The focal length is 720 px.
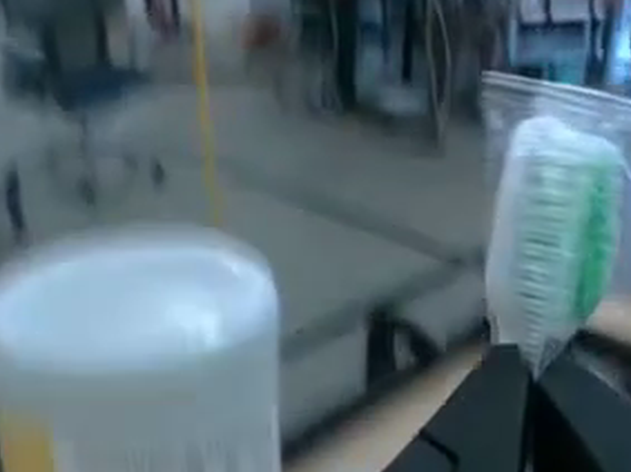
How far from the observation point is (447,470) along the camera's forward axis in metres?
0.065

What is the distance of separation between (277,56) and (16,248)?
2425 mm

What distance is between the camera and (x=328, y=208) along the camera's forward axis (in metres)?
3.312

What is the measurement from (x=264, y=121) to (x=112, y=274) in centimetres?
442.5

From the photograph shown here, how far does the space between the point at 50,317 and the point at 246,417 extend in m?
0.076

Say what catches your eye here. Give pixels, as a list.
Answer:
- plastic-wrapped green toothbrush [551,248]

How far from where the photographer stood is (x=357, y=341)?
223.8 cm

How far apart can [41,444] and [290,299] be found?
7.401 ft

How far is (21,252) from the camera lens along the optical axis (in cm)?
286.0

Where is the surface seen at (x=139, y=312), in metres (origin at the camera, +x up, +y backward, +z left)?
(-0.028, -0.274, 0.061)

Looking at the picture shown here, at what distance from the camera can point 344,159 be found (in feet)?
13.138

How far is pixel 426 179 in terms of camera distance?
3715mm

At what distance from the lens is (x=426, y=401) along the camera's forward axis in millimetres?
571

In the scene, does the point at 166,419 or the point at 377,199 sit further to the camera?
the point at 377,199

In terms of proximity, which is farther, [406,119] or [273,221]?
[406,119]

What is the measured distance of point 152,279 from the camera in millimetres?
298

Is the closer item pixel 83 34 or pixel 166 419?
pixel 166 419

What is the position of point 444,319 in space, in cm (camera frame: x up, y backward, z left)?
(-27.7, -235.9, -43.2)
